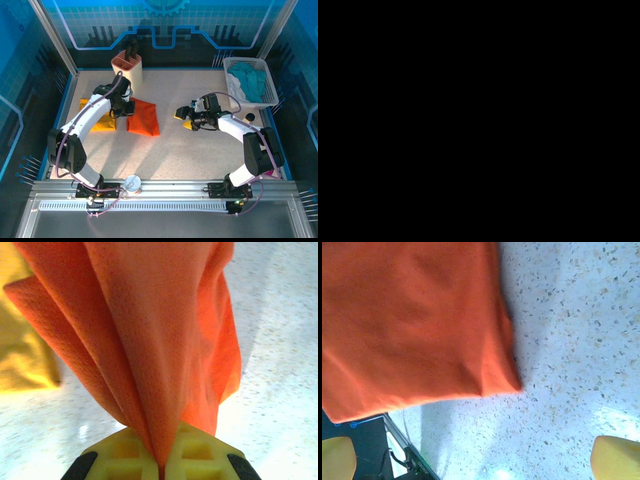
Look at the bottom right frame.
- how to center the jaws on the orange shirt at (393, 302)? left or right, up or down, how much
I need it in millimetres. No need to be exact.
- left by 70 mm, up by 6 mm
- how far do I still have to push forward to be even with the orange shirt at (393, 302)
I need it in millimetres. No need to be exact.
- 167 mm
